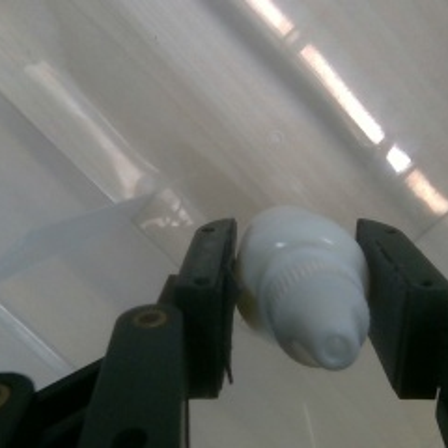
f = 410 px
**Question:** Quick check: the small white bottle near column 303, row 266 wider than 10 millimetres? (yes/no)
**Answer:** yes

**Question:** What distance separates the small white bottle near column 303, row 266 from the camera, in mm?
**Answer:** around 79 millimetres

